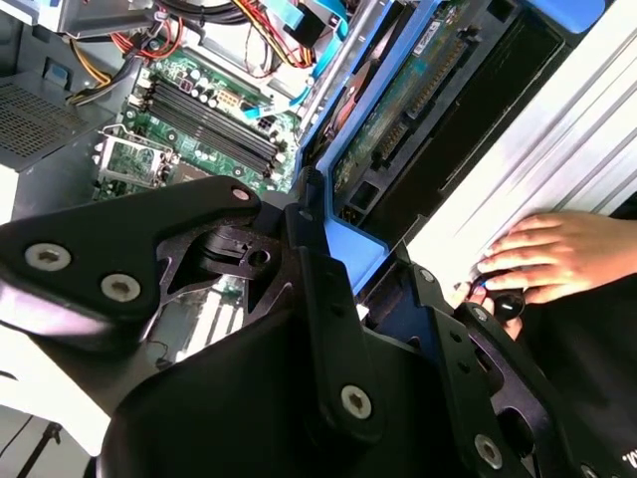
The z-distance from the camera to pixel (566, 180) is 43.2 centimetres.
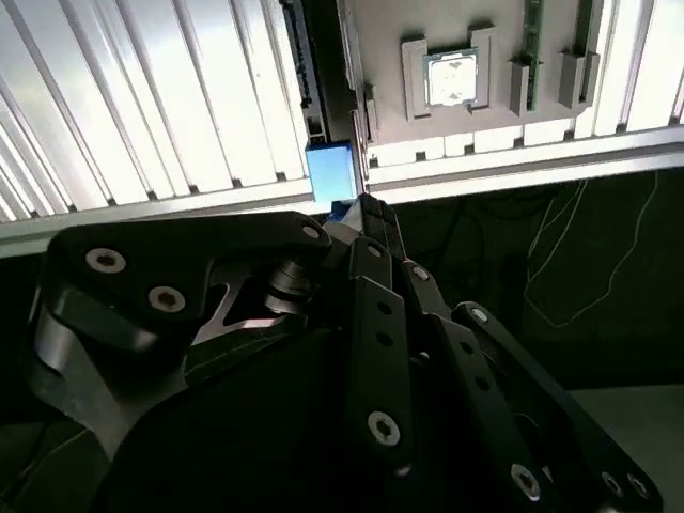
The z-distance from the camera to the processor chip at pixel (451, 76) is 29.7 centimetres.
